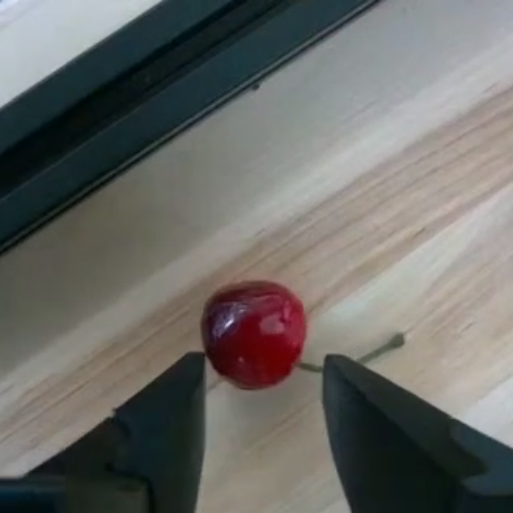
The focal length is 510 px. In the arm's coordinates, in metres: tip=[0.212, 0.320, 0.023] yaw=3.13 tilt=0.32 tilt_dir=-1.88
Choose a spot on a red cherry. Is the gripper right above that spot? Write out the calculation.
Red cherry: pixel (252, 318)
Spot straight below the gripper: (266, 375)
Offset right in the picture ≈ -0.003 m
Offset up in the picture ≈ 0.013 m
Picture right, in the arm's axes = (cos(yaw), sin(yaw)) = (cos(3.13), sin(3.13)) = (-1.000, 0.012)
Picture up, in the arm's axes = (-sin(yaw), cos(yaw)) = (-0.012, -1.000)
Move = offset right · picture right + offset up · picture up = -0.003 · (-1.000, 0.012) + 0.013 · (-0.012, -1.000) = (0.003, -0.013) m
New position = tip + move = (0.212, 0.320) + (0.003, -0.013) = (0.215, 0.307) m
Distance to move = √(0.003² + (-0.013)²) = 0.013 m
Lined up (within 0.02 m)? 0.013 < 0.02, so yes
